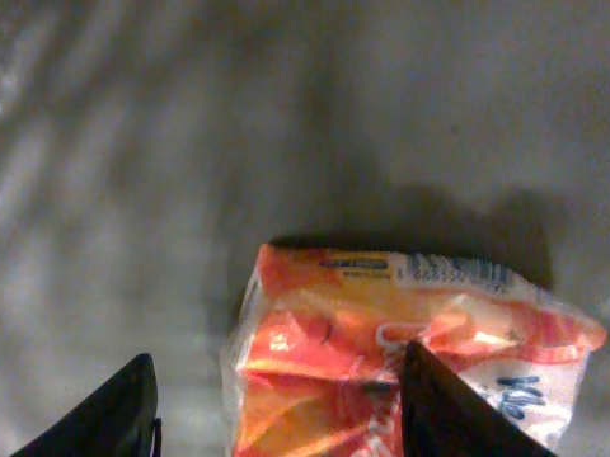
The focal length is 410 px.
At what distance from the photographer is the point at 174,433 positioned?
0.117 m

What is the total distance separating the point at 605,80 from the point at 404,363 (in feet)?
0.232

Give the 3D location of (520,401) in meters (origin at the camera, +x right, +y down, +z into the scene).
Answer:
(0.047, 0.038, 0.093)

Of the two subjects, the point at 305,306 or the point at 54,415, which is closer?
the point at 305,306

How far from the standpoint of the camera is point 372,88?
8.7 cm

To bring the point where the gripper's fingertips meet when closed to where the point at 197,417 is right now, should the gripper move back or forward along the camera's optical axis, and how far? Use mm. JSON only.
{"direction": "forward", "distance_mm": 21}

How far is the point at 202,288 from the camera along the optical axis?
102mm

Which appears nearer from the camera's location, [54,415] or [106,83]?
[106,83]

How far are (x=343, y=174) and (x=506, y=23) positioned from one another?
0.141 ft

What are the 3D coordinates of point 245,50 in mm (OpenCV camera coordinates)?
(-12, -37, 84)

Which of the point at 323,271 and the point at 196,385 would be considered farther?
the point at 196,385

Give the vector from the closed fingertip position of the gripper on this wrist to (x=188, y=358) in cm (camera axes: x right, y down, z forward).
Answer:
(-2.2, 0.1, 1.4)

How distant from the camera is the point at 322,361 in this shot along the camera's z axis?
85 millimetres

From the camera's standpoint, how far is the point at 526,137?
3.63 inches

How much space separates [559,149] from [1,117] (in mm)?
124

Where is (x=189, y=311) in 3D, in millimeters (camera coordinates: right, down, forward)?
(-30, 21, 104)

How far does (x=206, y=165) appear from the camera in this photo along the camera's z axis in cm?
9.1

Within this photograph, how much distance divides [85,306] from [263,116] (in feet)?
0.221

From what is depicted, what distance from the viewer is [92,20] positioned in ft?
0.268

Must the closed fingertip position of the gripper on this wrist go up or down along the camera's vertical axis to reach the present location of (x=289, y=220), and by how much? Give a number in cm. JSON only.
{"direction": "up", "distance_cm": 3.6}

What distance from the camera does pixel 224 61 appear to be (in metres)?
0.085

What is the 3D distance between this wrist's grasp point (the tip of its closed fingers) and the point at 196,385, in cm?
2.8

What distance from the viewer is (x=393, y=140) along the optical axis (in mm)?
91

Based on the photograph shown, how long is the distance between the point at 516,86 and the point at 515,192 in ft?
0.075
